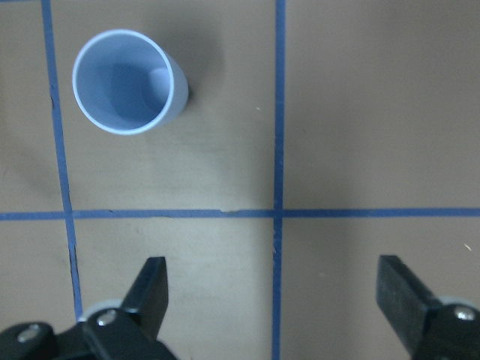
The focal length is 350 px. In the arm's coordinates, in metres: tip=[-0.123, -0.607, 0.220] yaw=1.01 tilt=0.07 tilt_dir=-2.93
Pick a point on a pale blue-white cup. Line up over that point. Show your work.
Pale blue-white cup: at (130, 88)
Going straight down, the gripper lands at: (271, 182)
Gap right in the image ≈ -0.138 m
Gap up in the image ≈ 0.100 m
Image right, in the arm's axes = (cos(yaw), sin(yaw)) = (cos(1.01), sin(1.01)) = (0.532, 0.847)
Image up, in the arm's axes = (-sin(yaw), cos(yaw)) = (-0.847, 0.532)
Move = gap right * image right + gap up * image up = -0.138 * (0.532, 0.847) + 0.100 * (-0.847, 0.532) = (-0.158, -0.064) m
New position = tip + move = (-0.123, -0.607) + (-0.158, -0.064) = (-0.281, -0.671) m
Distance to move = sqrt((-0.158)^2 + (-0.064)^2) = 0.170 m
Lined up already (within 0.02 m)? 0.170 >= 0.02, so no
